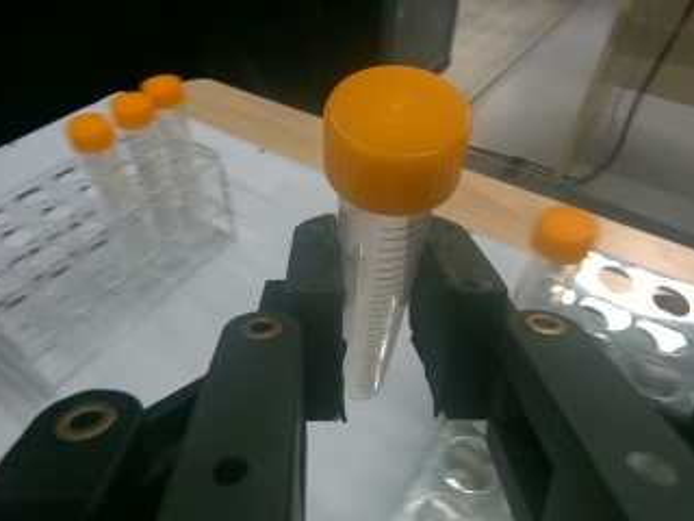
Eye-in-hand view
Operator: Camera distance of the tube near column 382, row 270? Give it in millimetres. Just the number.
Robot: 77
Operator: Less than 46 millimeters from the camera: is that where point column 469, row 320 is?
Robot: no
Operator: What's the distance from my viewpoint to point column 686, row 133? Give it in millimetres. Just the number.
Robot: 1741
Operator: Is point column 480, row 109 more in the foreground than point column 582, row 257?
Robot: no
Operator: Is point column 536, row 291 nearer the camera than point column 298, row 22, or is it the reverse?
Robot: point column 536, row 291
